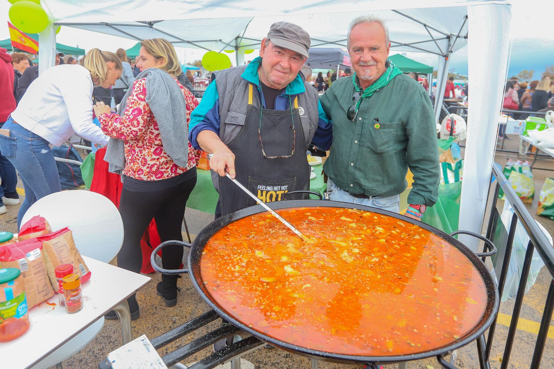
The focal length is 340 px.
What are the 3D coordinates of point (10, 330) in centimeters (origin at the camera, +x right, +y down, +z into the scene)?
(-93, 51, 117)

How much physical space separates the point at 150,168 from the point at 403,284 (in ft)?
6.08

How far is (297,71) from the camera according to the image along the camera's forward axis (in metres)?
2.19

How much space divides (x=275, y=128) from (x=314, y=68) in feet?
42.7

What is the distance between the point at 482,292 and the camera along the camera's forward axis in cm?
132

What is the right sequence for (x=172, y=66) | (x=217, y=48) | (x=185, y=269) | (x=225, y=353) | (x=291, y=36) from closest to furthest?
(x=225, y=353) < (x=185, y=269) < (x=291, y=36) < (x=172, y=66) < (x=217, y=48)

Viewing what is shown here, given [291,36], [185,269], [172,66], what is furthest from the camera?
[172,66]

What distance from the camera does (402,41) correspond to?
321 inches

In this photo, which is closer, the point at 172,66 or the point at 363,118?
the point at 363,118

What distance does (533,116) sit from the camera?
10320mm

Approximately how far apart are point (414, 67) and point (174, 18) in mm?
11666

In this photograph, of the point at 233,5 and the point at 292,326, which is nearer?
the point at 292,326

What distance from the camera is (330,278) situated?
142 cm

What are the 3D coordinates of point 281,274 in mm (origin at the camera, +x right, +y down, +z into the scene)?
(18, 380, 1423)

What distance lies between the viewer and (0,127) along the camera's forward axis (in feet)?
15.5

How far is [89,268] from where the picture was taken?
1.65 m

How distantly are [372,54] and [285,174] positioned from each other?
93cm

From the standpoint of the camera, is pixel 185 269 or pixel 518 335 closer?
pixel 185 269

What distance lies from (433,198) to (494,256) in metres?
0.73

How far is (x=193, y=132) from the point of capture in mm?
2197

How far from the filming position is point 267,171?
228 cm

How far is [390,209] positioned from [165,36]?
7.99 meters

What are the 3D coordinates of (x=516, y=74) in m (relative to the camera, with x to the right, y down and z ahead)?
(9.13, -4.20, 12.79)
